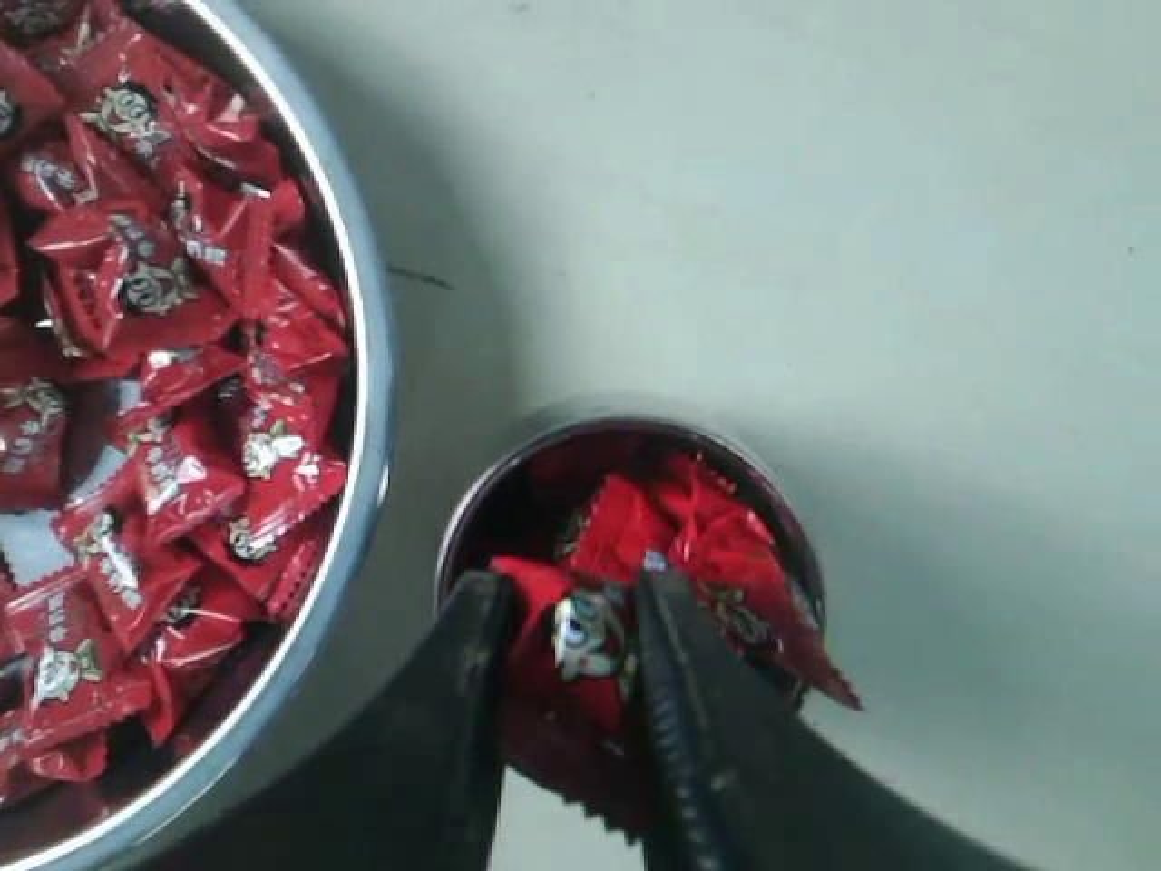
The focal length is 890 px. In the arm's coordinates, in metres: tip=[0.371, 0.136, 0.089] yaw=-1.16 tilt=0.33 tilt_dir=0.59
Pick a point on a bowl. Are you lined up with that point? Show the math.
Bowl: pixel (75, 826)
Where the gripper would land: (574, 635)
Offset right in the image ≈ -0.110 m
Offset up in the image ≈ -0.065 m
Image right, in the arm's axes = (cos(yaw), sin(yaw)) = (cos(-1.16), sin(-1.16)) = (0.399, -0.917)
Image up, in the arm's axes = (-sin(yaw), cos(yaw)) = (0.917, 0.399)
Move = offset right × image right + offset up × image up = -0.110 × (0.399, -0.917) + (-0.065) × (0.917, 0.399) = (-0.103, 0.075) m
Target = tip + move = (0.371, 0.136) + (-0.103, 0.075) = (0.268, 0.211) m
Length of the move = √((-0.103)² + 0.075²) = 0.127 m
Lined up (within 0.02 m)? 0.127 ≥ 0.02, so no
